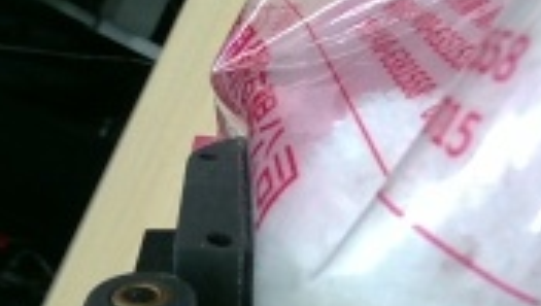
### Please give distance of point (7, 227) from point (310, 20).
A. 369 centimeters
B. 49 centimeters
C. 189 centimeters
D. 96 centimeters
C

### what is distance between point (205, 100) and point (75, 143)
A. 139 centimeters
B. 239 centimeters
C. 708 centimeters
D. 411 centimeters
A

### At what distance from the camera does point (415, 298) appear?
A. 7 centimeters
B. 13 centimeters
A

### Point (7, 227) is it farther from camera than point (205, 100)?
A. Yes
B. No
A

